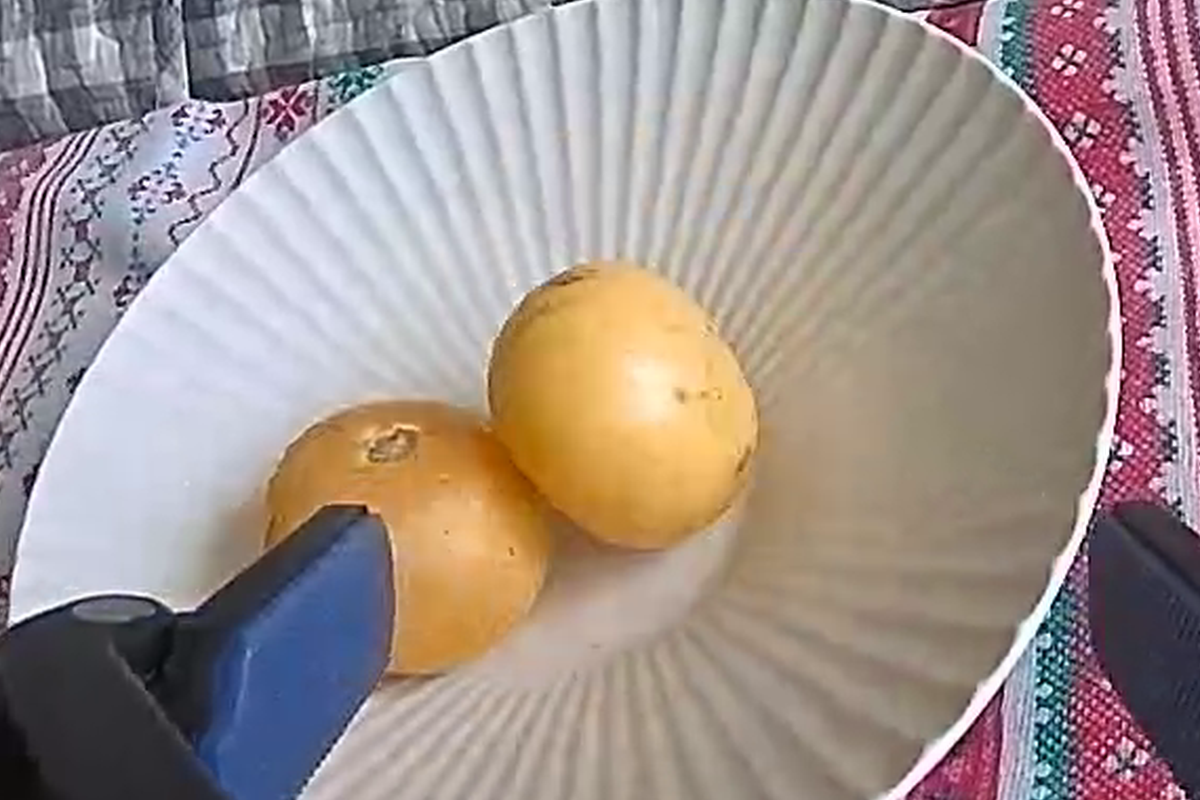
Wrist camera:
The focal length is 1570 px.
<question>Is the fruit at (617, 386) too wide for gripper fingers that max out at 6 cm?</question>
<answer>No</answer>
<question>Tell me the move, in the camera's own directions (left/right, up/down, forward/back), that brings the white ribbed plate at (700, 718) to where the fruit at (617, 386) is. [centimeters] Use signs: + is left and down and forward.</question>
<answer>(1.3, -5.1, 1.4)</answer>
